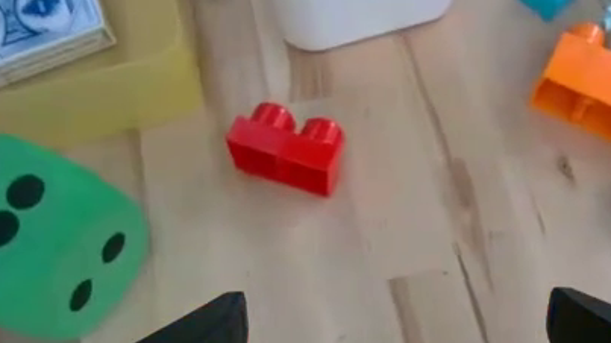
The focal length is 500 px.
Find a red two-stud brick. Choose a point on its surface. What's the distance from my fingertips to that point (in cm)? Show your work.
Where the fingertips would meet: at (410, 318), depth ~ 10.9 cm
Red two-stud brick: at (285, 147), depth ~ 27.8 cm
Forward = object depth - fingertip depth = 27.8 - 10.9 = 16.9 cm
Right of the fingertips ~ -5.3 cm
Down from the fingertips ~ -6.7 cm
Distance = sqrt(forward**2 + right**2 + down**2) = sqrt(16.9**2 + (-5.3)**2 + (-6.7)**2) = 18.9 cm
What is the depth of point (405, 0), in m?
0.311
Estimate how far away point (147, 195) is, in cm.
30.3
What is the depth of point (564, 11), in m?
0.349
